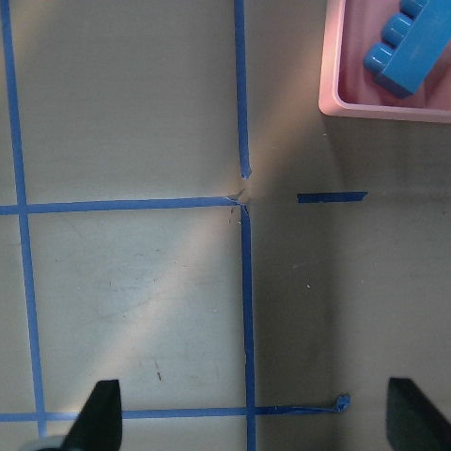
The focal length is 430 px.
Is the blue block higher or lower than the gripper's aim point in the wrist camera, and by what distance?
up: 8.3 in
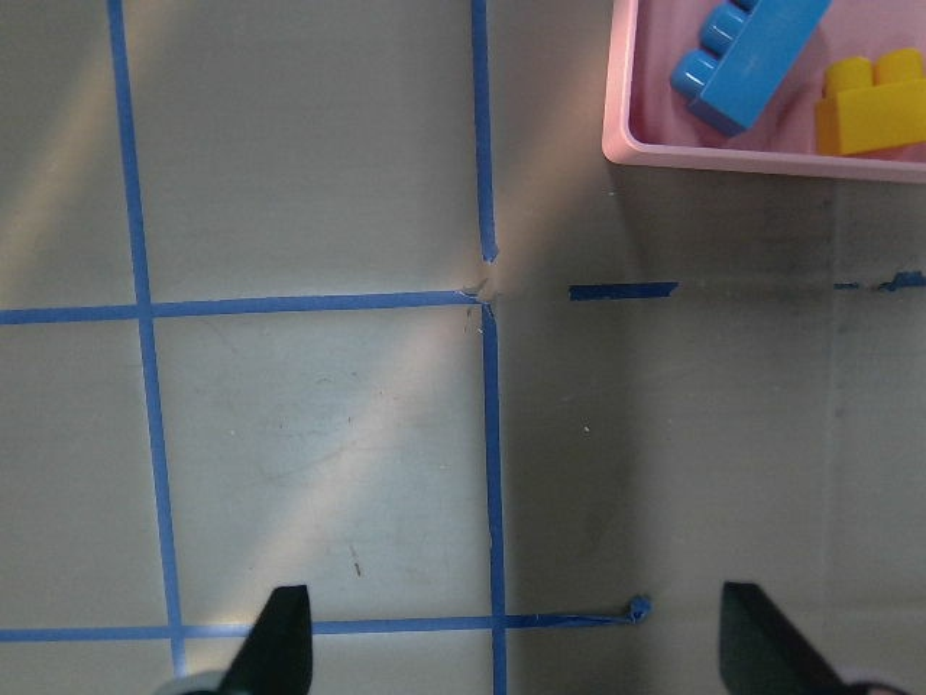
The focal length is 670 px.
Is the blue block higher or lower than the gripper's aim point in the wrist camera, and by what distance?
up: 8.6 in
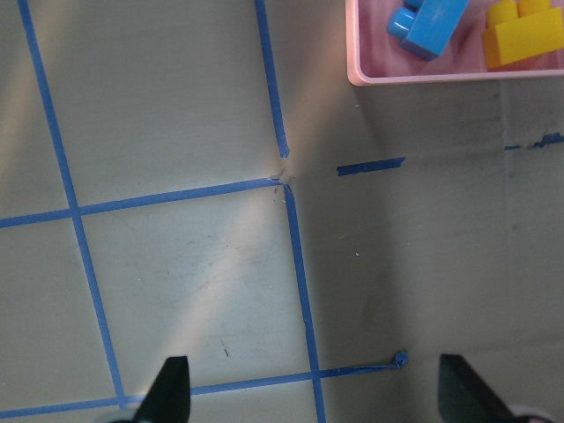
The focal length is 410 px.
Is the blue block higher or lower than the gripper's aim point in the wrist camera, and by what distance?
up: 8.3 in
